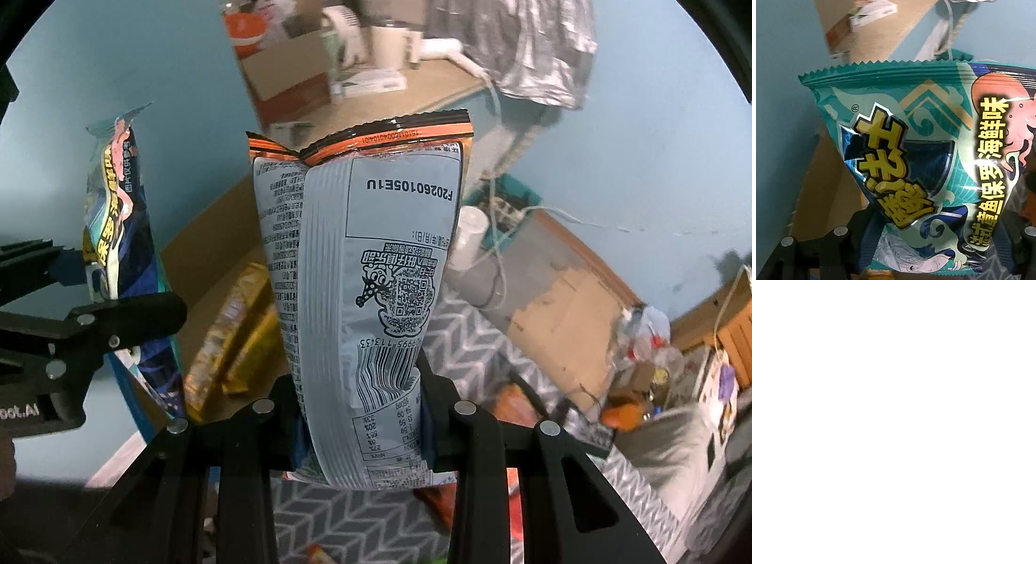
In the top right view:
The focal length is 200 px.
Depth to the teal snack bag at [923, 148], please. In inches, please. 2.9
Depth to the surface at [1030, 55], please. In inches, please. 39.1
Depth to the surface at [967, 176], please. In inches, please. 3.0
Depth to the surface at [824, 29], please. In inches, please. 13.6
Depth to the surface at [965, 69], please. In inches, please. 2.4
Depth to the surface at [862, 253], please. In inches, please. 2.9
